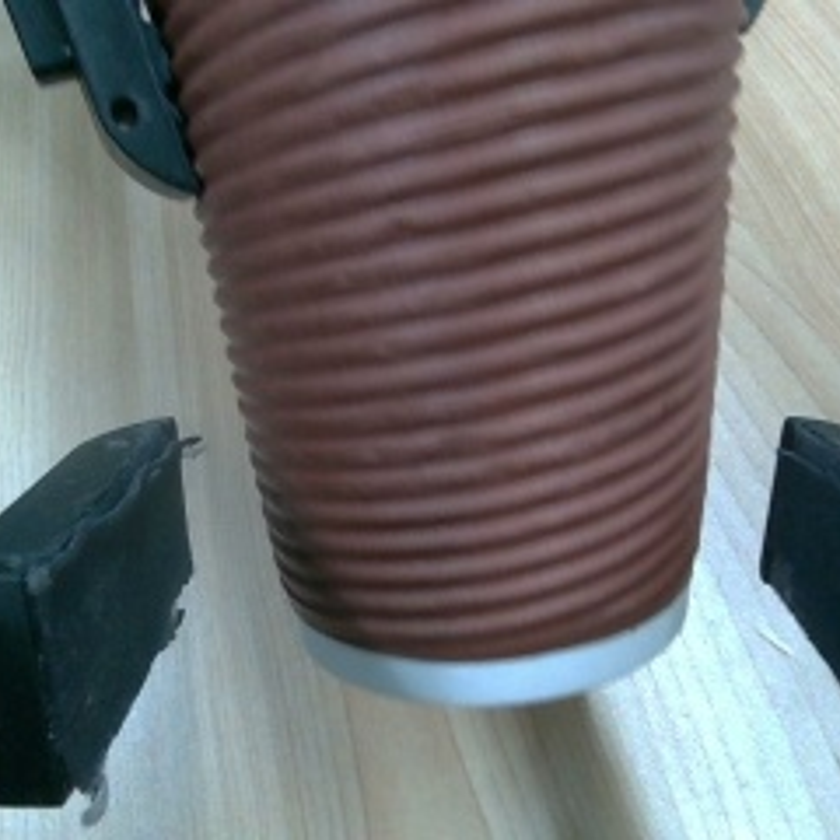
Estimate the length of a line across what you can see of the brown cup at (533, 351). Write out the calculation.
Physical size ≈ 6.4 cm
Endpoints: (229, 351), (715, 351)
Size in the image = 715 - 229 = 486 px
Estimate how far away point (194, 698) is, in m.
0.164
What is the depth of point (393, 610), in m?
0.100
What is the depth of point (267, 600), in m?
0.174
